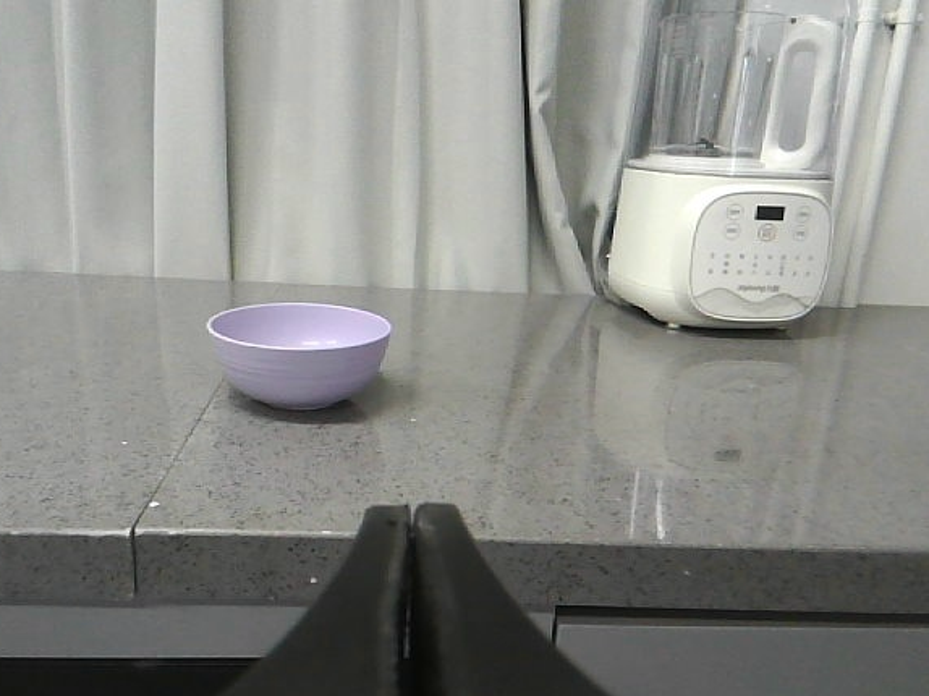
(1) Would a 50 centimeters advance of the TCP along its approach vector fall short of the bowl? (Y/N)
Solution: N
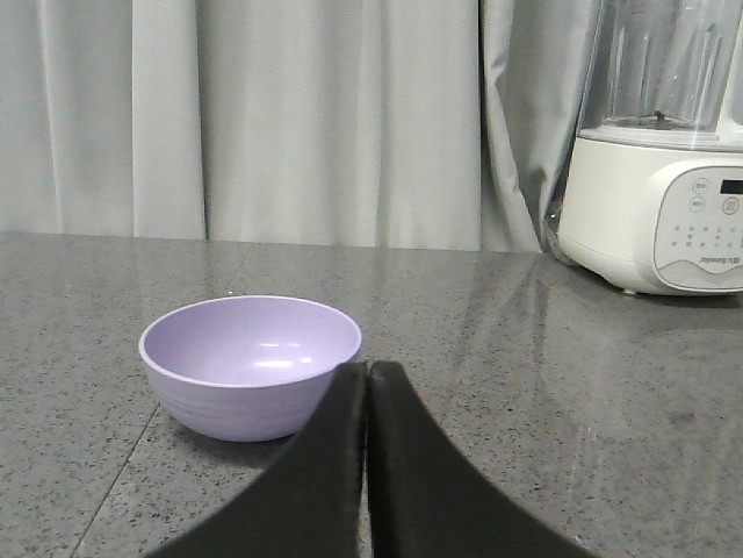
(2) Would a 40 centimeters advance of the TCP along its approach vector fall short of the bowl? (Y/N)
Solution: N
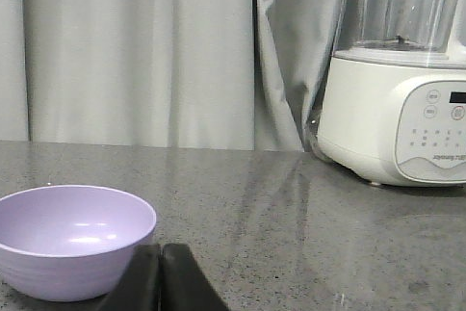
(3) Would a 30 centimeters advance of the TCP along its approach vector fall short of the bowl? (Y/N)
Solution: N
